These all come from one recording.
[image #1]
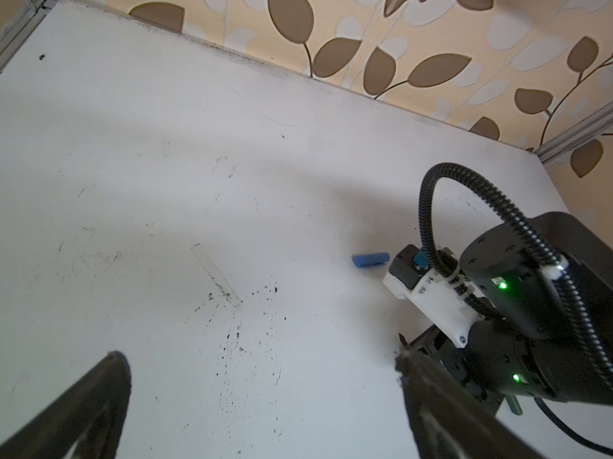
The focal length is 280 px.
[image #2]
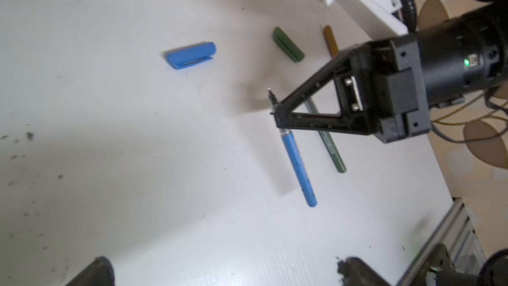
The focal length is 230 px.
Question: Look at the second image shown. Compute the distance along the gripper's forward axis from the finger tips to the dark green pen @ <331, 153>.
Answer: 22.3 cm

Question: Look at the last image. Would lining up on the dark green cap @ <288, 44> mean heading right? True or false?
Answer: true

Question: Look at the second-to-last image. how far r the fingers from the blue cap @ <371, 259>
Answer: 33.4 cm

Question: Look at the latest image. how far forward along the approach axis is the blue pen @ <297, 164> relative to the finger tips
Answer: 13.8 cm

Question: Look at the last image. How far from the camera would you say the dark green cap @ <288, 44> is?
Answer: 33.4 cm

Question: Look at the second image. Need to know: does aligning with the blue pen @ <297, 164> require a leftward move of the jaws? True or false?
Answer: false

